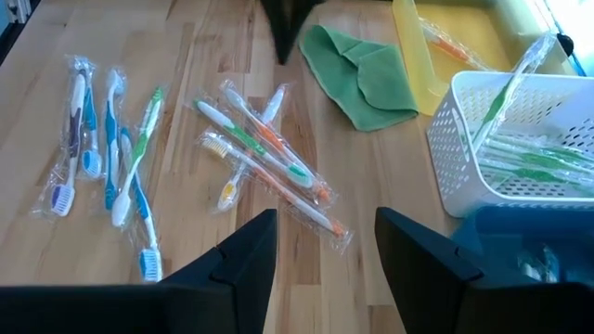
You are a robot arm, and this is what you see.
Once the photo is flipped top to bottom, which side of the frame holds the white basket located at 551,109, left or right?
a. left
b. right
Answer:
b.
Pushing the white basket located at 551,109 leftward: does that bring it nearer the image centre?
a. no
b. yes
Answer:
b.
